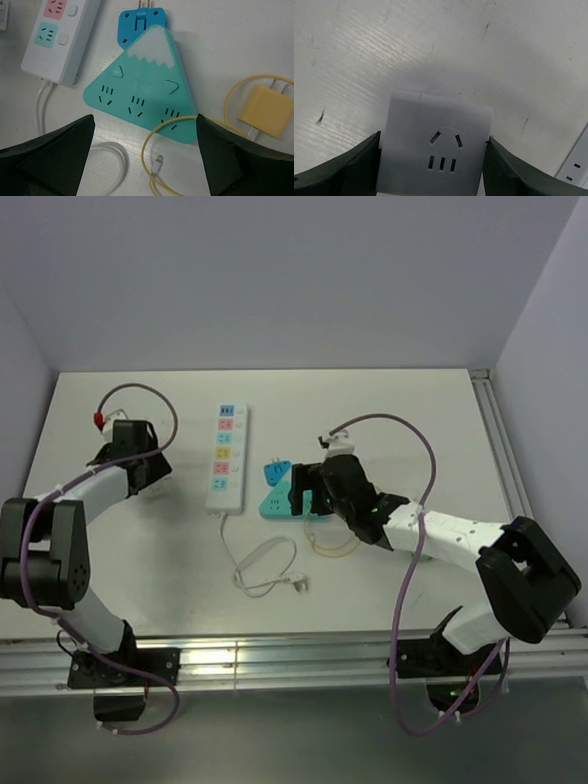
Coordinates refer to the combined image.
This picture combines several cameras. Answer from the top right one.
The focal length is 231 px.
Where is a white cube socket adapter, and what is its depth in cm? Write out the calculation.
Position in the image: (435, 149)
Opposite edges: (381, 138), (483, 159)
Span in the image = sqrt((483 - 381)^2 + (159 - 138)^2) = 104 px
True span ≈ 5.9 cm
Distance from the camera = focal length * true span / span in the image = 231 * 5.9 / 104 = 13.1 cm
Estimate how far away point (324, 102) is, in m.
0.171
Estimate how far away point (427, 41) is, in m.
0.176
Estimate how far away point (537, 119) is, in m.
0.201
